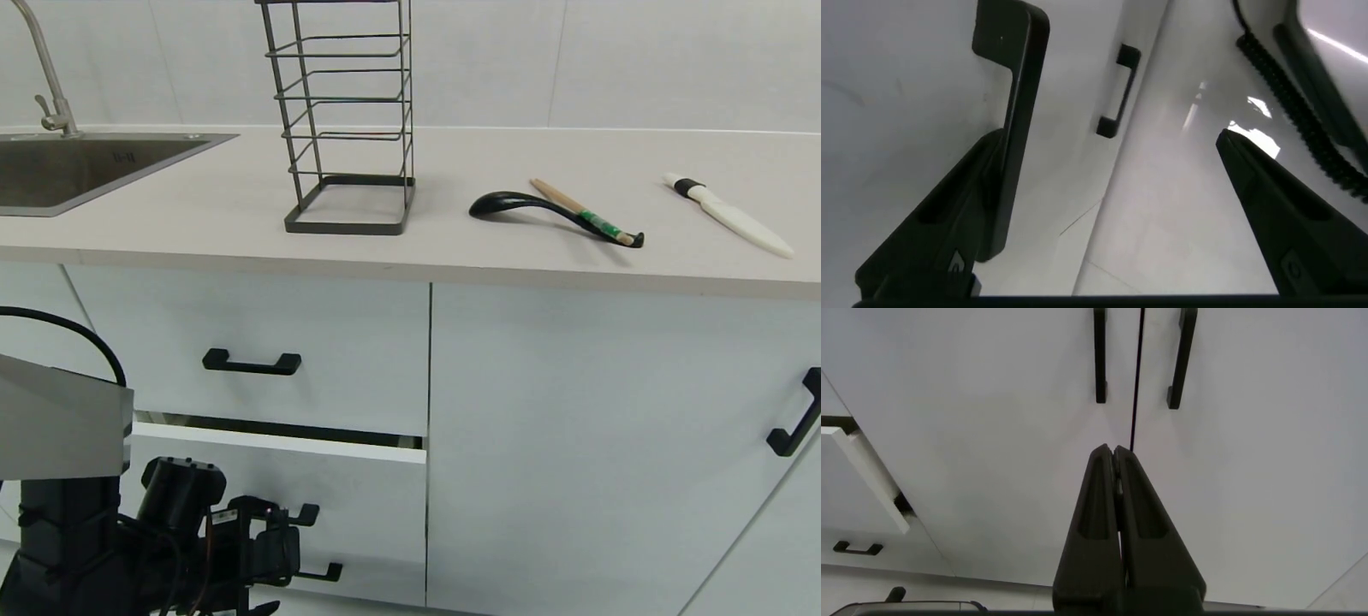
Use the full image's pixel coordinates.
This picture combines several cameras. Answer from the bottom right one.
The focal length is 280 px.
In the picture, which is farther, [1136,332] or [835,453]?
[835,453]

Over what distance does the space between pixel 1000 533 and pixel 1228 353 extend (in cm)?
46.4

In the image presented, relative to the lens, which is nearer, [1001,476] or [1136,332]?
[1136,332]

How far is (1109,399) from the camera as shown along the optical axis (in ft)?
1.04

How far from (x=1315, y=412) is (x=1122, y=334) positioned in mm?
224

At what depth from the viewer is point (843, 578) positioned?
75.9 centimetres

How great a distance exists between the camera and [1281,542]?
45.3 cm

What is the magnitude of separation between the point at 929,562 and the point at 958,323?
0.56 meters

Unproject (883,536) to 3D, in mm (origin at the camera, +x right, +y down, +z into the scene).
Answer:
(-438, 148, 577)

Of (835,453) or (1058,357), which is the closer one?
(1058,357)

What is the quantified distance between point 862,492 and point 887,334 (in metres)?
0.33

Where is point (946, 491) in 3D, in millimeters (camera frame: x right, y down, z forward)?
(-242, 44, 456)

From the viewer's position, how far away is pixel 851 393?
34.4 centimetres

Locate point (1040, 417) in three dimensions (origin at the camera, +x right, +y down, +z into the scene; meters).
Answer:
(-0.066, -0.057, 0.342)

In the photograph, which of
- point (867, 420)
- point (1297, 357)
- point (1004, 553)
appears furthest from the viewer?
point (1004, 553)

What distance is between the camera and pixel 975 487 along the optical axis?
44.2 centimetres

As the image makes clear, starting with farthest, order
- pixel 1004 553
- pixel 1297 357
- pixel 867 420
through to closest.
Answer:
pixel 1004 553 → pixel 867 420 → pixel 1297 357

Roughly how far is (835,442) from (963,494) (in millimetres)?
190

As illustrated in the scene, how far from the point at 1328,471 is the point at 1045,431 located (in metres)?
0.36

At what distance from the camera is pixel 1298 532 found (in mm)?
433

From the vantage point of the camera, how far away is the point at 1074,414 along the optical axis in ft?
1.10

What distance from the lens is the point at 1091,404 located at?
323 mm

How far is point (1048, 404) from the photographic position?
1.076 ft
